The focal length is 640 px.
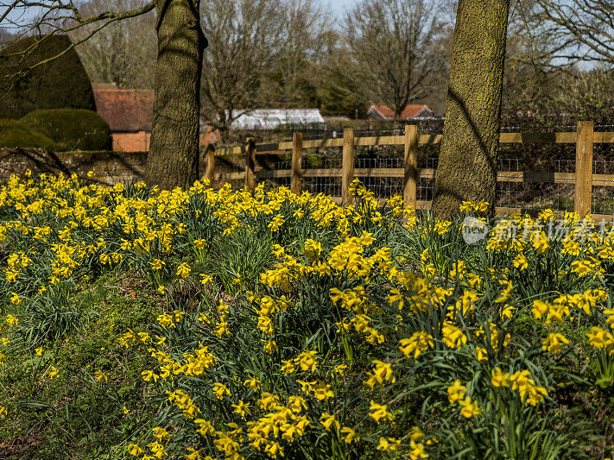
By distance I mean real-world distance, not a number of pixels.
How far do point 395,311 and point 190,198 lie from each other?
4.52 metres

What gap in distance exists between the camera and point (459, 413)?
3092 millimetres

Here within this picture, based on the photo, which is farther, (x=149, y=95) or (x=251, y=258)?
(x=149, y=95)

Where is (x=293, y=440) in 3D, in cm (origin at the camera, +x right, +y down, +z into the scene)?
(-7, 105, 316)

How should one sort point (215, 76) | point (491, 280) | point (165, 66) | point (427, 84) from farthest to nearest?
point (427, 84), point (215, 76), point (165, 66), point (491, 280)

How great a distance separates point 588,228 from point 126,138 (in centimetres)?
3455

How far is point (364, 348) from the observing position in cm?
423

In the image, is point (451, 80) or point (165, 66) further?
point (165, 66)

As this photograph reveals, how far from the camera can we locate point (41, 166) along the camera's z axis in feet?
46.6

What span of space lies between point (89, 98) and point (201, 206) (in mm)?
18993

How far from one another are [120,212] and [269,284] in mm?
3077

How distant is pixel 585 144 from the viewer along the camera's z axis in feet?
26.4

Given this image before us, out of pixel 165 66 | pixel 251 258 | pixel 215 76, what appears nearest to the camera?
pixel 251 258

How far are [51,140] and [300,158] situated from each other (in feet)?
31.3

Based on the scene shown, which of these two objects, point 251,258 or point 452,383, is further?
point 251,258

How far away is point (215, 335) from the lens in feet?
14.8

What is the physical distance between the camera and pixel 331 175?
1041cm

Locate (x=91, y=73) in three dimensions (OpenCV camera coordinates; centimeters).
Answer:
(-1538, -1113, 4547)

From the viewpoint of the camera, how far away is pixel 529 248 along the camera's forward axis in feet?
16.7

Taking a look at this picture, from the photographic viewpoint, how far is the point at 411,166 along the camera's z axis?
8942mm

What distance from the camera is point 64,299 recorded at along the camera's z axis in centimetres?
622

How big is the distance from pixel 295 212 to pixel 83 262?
2400 mm

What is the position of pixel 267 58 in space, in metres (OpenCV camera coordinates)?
(-1.78, -7.72, 28.66)
